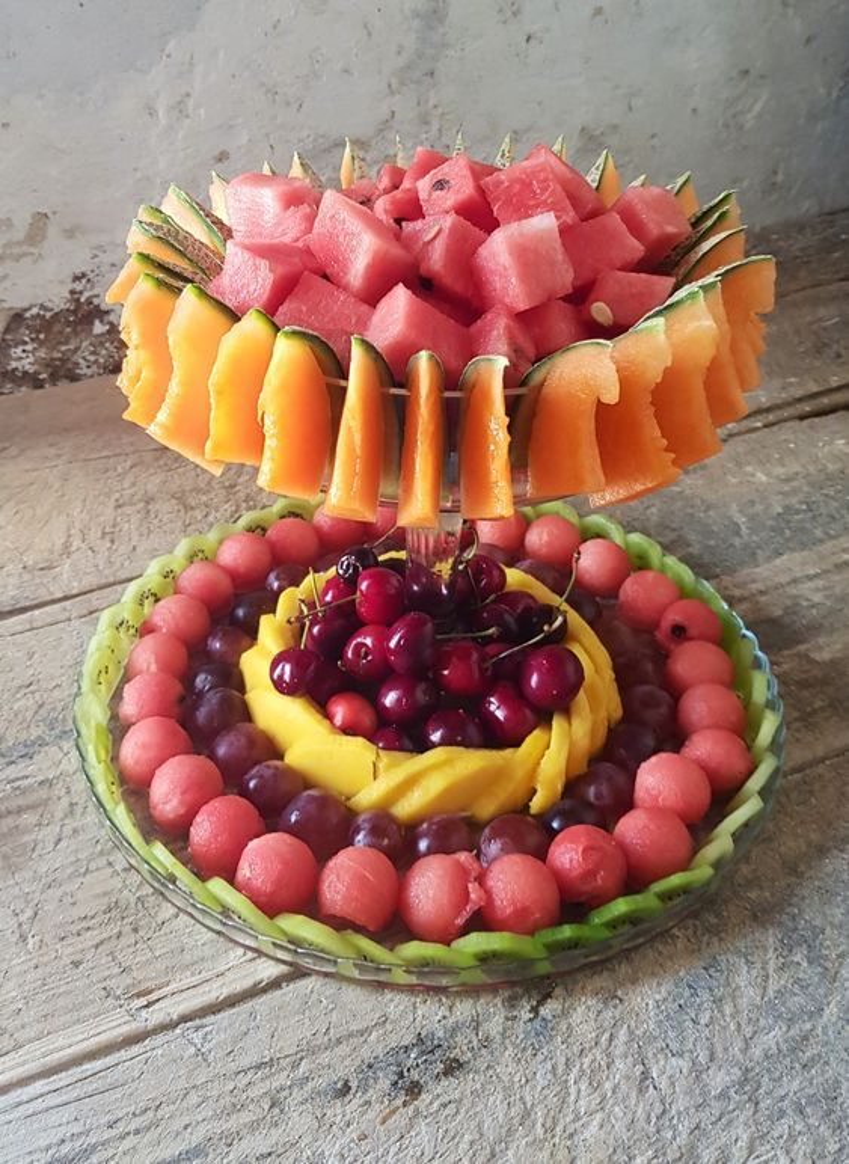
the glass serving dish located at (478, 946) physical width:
304 mm
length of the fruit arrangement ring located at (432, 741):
339 mm
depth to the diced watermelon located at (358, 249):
738 mm
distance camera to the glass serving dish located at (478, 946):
745 mm
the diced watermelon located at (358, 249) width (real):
32 mm
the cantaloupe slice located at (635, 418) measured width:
26 mm
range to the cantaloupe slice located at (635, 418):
732 mm
